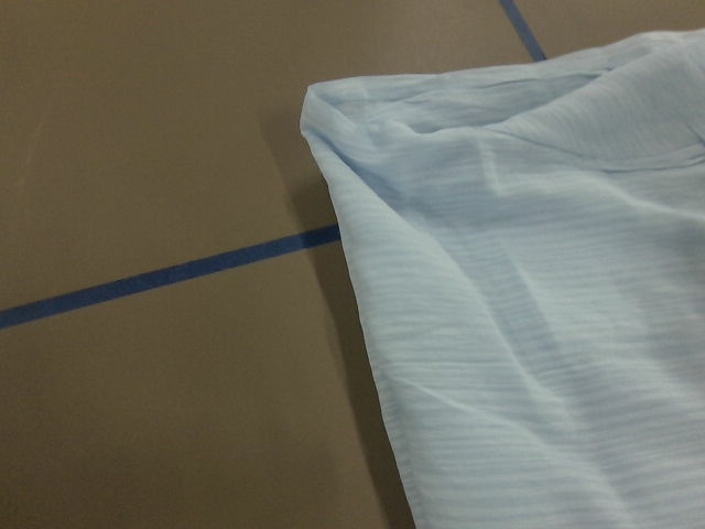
Along the viewing direction, how far away is the spot at (76, 375)? Tell me briefly.
About 253 mm.

Quick one: depth of the spot at (463, 108)? Tell me briefly.
I'd say 313 mm.

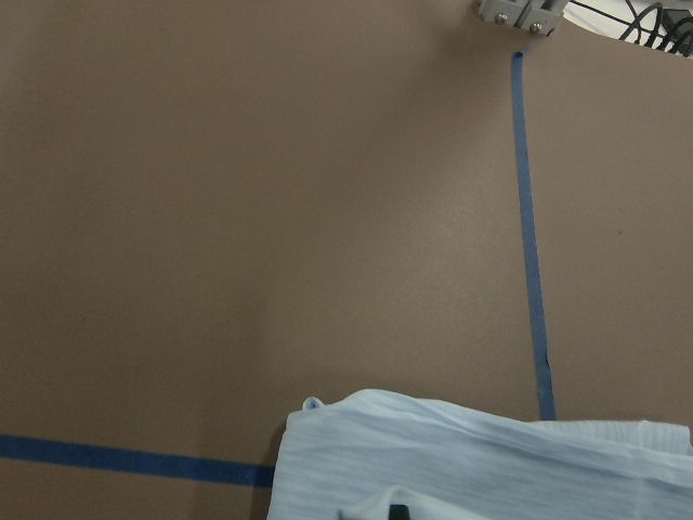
Along the viewing direction, how far away is the spot at (149, 351)? Tell me briefly.
About 267 mm.

Quick one: depth of the spot at (565, 248)? Tell me briefly.
I'd say 353 mm.

